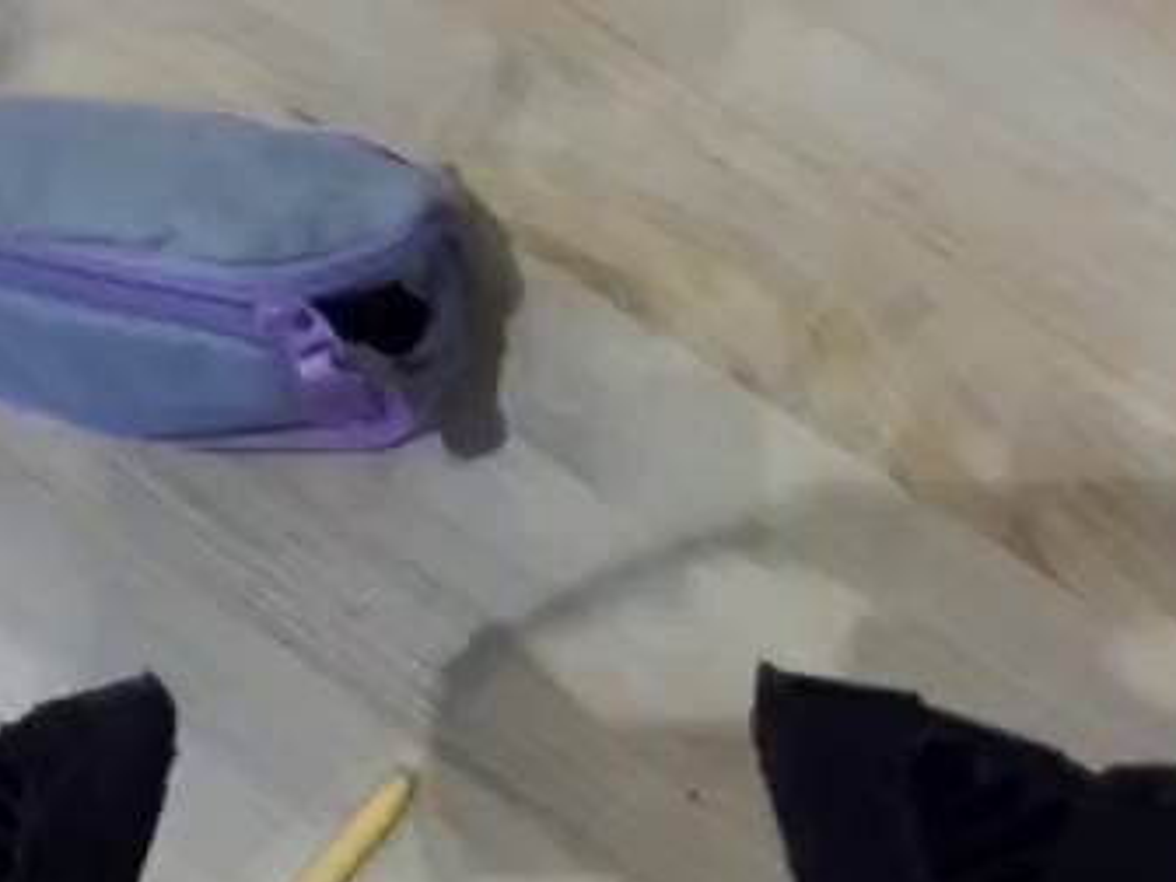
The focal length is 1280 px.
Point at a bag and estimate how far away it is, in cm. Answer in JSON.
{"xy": [173, 274], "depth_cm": 28.5}
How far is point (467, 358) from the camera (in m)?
0.365
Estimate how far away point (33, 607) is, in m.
0.403
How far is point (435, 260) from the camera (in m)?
0.309
